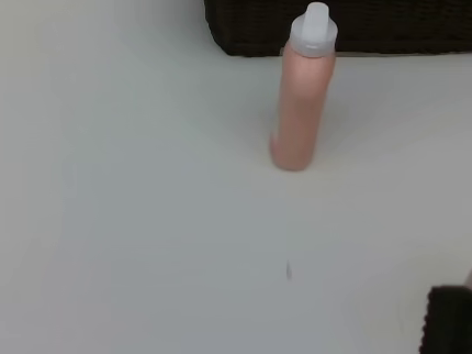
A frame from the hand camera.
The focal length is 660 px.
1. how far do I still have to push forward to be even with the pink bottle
roughly 28.8 centimeters
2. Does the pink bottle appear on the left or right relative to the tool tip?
right
